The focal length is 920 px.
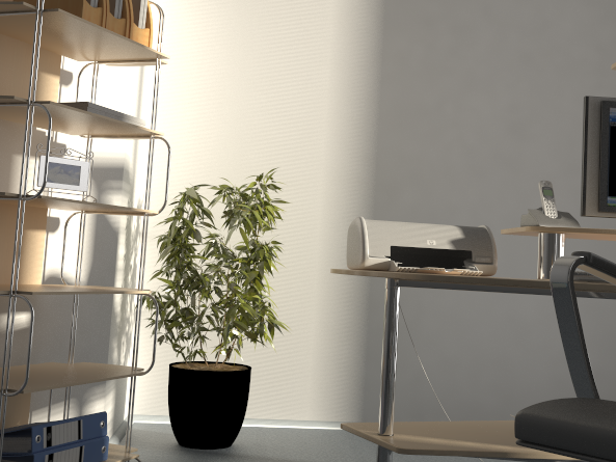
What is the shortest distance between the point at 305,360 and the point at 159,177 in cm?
108

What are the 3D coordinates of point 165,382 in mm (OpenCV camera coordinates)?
(-638, 680, 4254)

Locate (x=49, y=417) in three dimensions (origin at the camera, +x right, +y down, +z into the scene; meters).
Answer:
(-0.83, 0.60, 3.06)

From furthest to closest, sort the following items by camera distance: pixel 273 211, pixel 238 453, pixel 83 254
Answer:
pixel 273 211, pixel 238 453, pixel 83 254

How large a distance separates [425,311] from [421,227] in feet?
5.30

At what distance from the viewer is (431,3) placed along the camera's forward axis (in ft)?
14.4

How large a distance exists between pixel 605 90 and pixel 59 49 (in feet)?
8.91

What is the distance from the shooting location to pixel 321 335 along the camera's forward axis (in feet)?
14.1

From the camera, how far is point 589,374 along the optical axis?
5.09ft

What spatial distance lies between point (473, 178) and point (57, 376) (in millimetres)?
2342

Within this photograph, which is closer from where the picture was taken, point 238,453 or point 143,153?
point 238,453

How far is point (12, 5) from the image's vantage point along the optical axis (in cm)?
242

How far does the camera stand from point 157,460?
136 inches

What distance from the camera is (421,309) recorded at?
4.34 m

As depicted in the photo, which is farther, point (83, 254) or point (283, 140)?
point (283, 140)

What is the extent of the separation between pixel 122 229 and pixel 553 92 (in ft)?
7.20

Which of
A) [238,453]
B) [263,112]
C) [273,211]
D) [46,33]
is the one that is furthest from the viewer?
[263,112]

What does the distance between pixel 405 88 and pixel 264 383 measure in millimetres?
1531

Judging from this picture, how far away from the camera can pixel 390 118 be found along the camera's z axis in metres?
4.36

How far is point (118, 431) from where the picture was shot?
384cm

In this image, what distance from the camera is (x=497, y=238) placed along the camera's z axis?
4.38 meters

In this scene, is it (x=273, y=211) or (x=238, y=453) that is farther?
(x=273, y=211)

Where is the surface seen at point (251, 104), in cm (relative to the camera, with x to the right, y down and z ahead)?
(-26, -60, 432)
